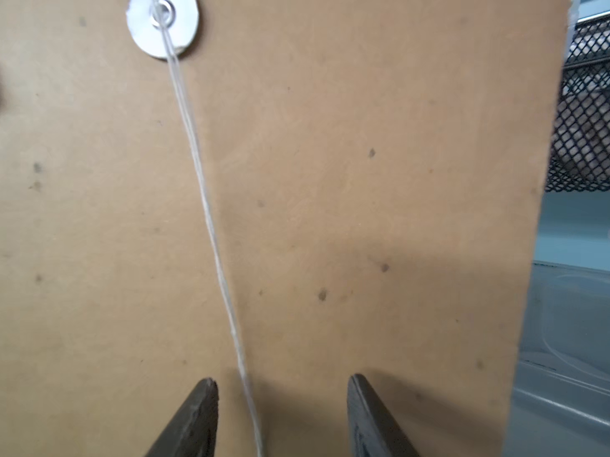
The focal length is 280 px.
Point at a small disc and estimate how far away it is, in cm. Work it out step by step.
Pixel: (143, 30)
Edges: (129, 29), (197, 29)
Size in pixels = 197 − 129 = 68 px
True size ≈ 2.5 cm
Depth = focal length × true size ÷ size in pixels = 280 × 2.5 ÷ 68 = 10.3 cm
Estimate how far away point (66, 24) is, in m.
0.10
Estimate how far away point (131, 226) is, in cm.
11.2
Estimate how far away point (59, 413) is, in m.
0.12
